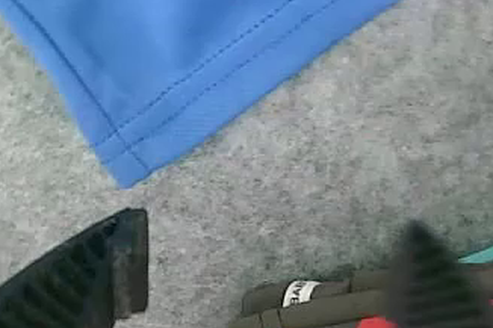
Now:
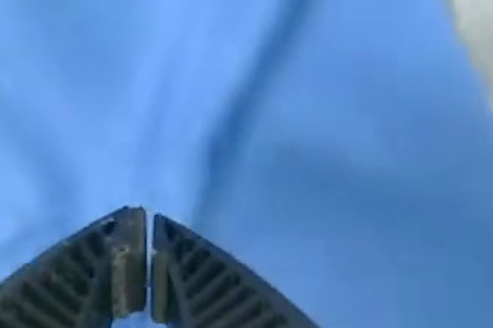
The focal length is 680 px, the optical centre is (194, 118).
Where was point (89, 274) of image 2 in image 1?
on the gripper
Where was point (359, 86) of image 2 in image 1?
out of view
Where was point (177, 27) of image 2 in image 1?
out of view
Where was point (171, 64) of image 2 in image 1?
out of view
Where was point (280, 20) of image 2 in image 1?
out of view
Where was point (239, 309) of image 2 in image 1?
on the gripper
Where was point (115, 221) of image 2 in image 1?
on the gripper
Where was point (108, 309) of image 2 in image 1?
on the gripper
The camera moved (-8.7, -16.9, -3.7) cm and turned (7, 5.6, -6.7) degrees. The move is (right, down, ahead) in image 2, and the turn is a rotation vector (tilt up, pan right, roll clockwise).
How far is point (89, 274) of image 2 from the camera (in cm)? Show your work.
In image 1: it moves with the camera, so can't triangulate
Estimated depth ≈ 11.3 cm
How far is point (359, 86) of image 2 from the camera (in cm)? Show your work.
In image 1: out of view, so can't triangulate
Estimated depth ≈ 17.2 cm
